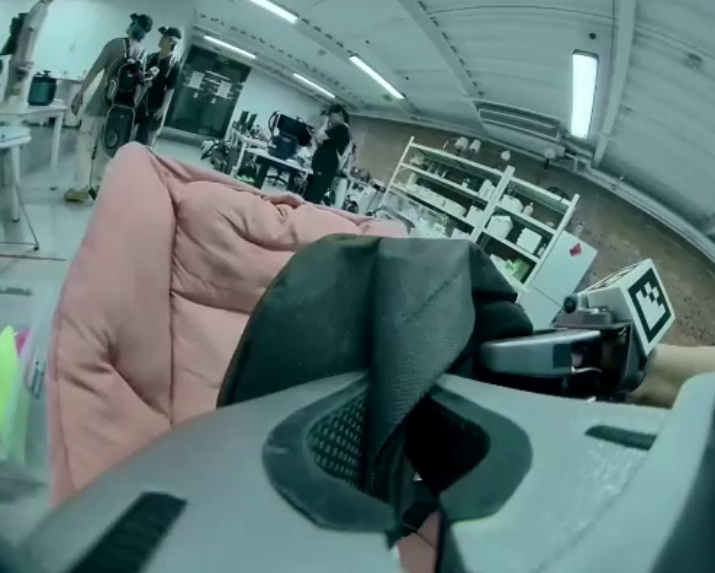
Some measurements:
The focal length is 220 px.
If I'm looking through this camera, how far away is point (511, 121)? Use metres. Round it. Approx. 2.2 m.
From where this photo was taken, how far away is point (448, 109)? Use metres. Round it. Approx. 3.2 m.
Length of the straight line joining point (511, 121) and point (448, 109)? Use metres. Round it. Approx. 1.5 m.
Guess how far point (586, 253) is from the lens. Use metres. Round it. Approx. 1.9 m.
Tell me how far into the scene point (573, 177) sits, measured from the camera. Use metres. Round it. Approx. 2.1 m.
